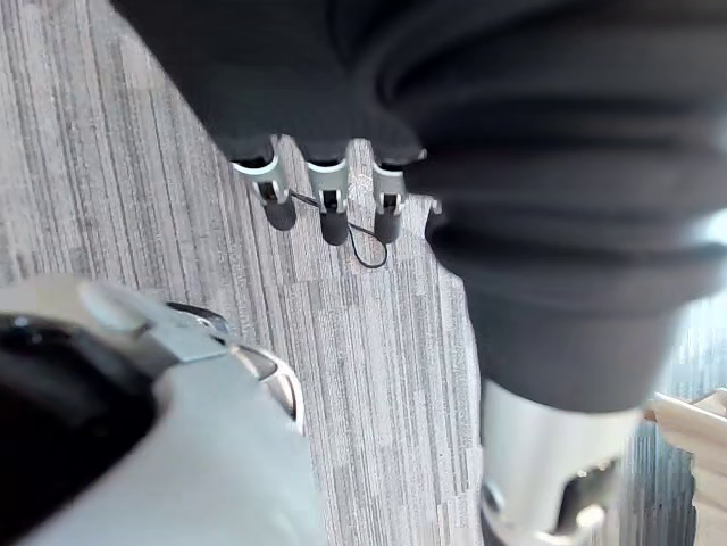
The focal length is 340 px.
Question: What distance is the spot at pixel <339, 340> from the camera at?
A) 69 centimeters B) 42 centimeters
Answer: A) 69 centimeters

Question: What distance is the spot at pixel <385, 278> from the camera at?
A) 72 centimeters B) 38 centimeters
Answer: A) 72 centimeters

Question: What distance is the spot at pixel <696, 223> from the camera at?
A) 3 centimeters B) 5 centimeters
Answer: B) 5 centimeters

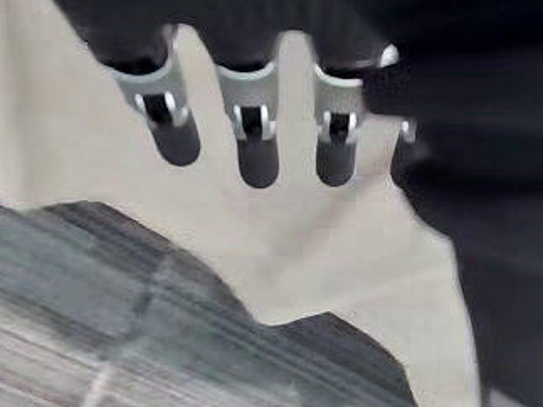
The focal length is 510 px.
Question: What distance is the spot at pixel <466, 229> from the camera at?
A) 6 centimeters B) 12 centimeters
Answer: A) 6 centimeters

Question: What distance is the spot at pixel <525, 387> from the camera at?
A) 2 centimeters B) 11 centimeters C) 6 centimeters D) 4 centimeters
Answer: C) 6 centimeters

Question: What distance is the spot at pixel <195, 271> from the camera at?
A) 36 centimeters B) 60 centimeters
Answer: B) 60 centimeters

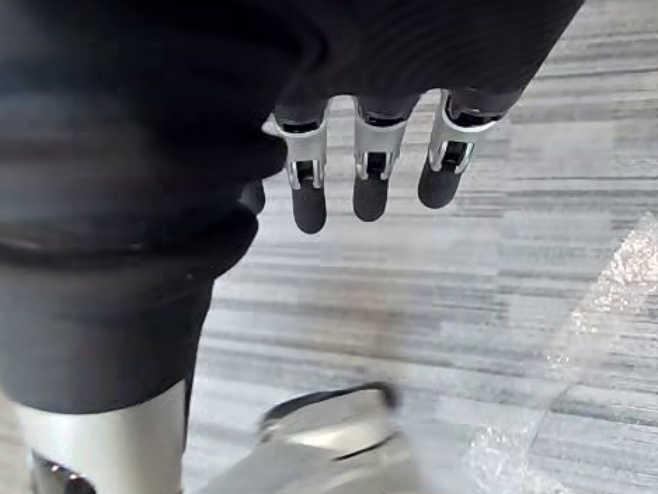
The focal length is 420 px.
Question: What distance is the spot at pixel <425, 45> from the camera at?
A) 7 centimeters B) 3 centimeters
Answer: A) 7 centimeters

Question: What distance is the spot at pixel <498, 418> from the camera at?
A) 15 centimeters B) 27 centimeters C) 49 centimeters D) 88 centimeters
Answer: C) 49 centimeters

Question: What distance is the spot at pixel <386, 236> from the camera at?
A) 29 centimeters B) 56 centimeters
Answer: B) 56 centimeters

